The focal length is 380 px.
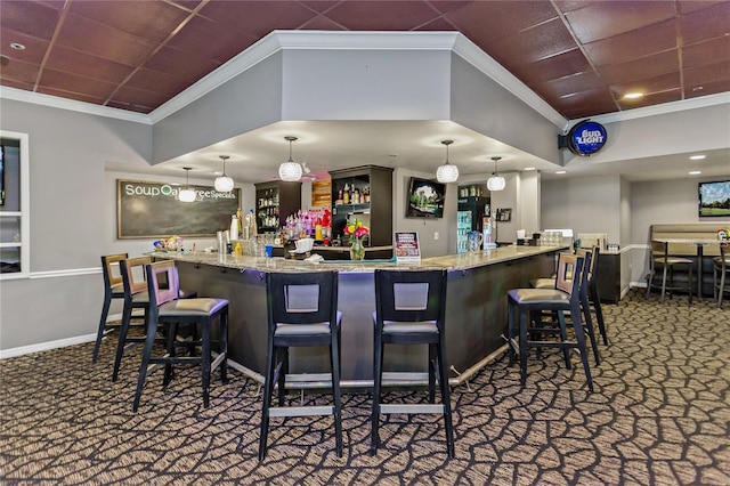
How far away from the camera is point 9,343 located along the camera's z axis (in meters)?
4.08

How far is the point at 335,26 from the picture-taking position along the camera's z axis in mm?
2969

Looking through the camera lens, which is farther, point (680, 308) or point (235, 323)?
point (680, 308)

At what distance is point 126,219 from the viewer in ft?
19.6

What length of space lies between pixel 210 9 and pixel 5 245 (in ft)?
11.6

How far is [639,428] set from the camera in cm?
249

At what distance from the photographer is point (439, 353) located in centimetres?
231

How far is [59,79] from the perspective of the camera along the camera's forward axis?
3.91 m

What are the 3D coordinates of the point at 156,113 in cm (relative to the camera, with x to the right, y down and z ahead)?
(-273, -170, 496)

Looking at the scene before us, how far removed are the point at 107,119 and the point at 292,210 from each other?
141 inches

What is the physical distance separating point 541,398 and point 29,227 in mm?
5438

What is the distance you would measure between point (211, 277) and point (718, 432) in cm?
410

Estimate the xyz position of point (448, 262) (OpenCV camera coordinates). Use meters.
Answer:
(0.72, 0.17, 3.23)

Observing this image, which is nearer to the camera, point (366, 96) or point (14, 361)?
point (366, 96)

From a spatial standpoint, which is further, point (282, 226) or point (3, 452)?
point (282, 226)

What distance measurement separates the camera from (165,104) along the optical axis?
4672 mm

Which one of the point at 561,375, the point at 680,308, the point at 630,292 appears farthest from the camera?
the point at 630,292

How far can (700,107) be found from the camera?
4.64 metres

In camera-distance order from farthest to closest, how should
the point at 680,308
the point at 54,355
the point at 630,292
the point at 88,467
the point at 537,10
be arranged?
the point at 630,292
the point at 680,308
the point at 54,355
the point at 537,10
the point at 88,467

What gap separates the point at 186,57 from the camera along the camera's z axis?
343 centimetres

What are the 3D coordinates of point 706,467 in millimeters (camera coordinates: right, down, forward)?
(1896, 1244, 2098)

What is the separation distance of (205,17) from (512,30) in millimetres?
2356

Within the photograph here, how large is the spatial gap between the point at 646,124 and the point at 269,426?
5760mm
